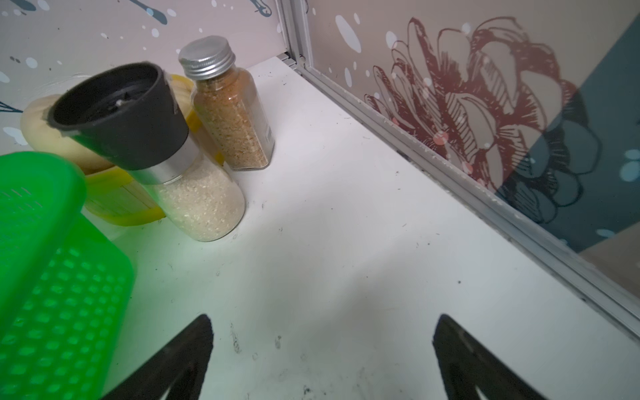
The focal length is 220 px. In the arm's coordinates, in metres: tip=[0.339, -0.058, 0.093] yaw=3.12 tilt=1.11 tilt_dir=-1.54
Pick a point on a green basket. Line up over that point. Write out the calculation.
Green basket: pixel (65, 271)
Spot straight below the gripper: (333, 347)
Error right in the image ≈ -0.160 m
Error up in the image ≈ 0.032 m
Image right, in the arm's axes = (cos(yaw), sin(yaw)) = (cos(3.12), sin(3.12)) = (-1.000, 0.022)
Image up, in the arm's axes = (-sin(yaw), cos(yaw)) = (-0.022, -1.000)
Move = error right × image right + error up × image up = -0.160 × (-1.000, 0.022) + 0.032 × (-0.022, -1.000) = (0.159, -0.036) m
Goal = tip + move = (0.339, -0.058) + (0.159, -0.036) = (0.498, -0.094) m
Distance to move = √(0.159² + (-0.036)²) = 0.163 m
Lined up before moving (within 0.02 m)? 0.163 ≥ 0.02, so no
